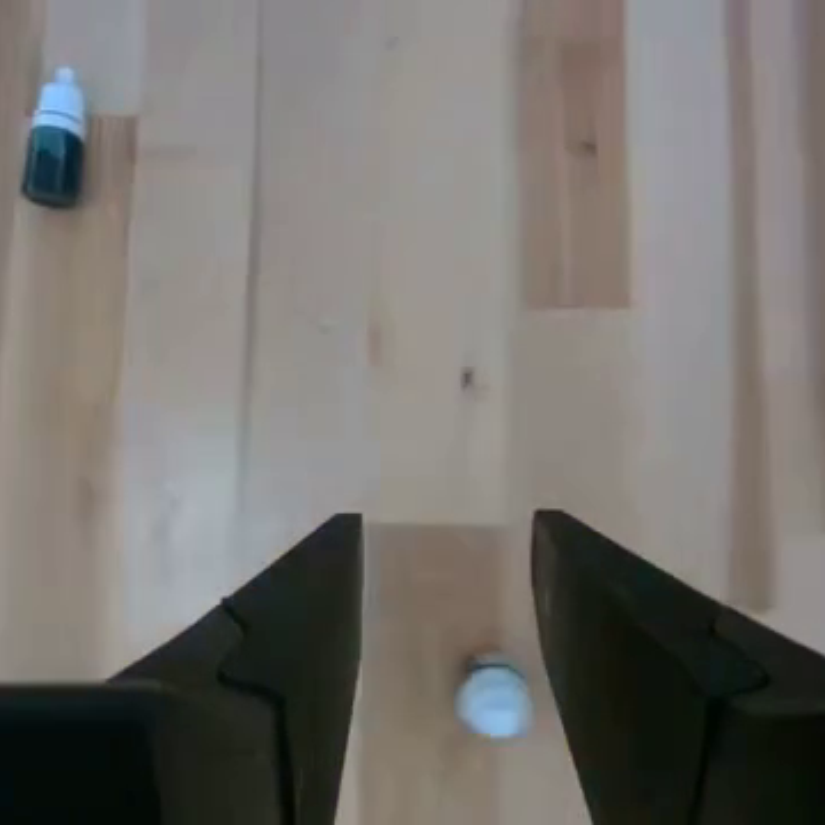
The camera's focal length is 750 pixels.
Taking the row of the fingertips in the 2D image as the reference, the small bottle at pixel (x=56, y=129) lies above it.
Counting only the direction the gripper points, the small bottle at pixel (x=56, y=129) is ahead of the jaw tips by 18 cm.
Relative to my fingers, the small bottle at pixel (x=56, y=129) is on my left.
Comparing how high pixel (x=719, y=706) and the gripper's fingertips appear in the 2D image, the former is lower.
